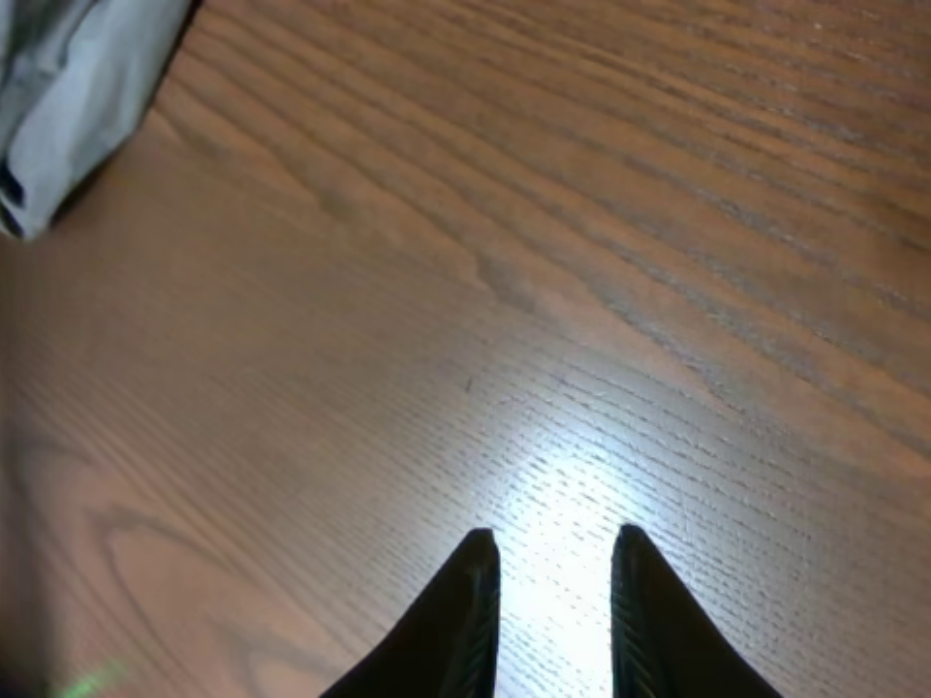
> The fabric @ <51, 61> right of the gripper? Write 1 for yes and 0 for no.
0
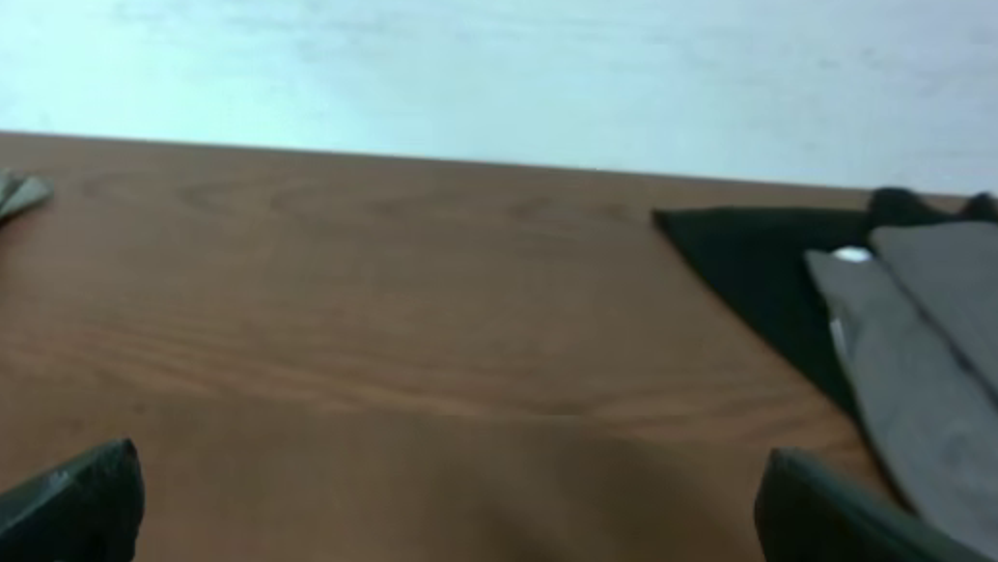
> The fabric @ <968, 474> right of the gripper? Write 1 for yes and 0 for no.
1
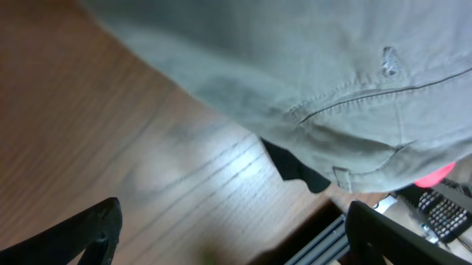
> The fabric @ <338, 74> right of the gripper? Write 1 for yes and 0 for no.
1
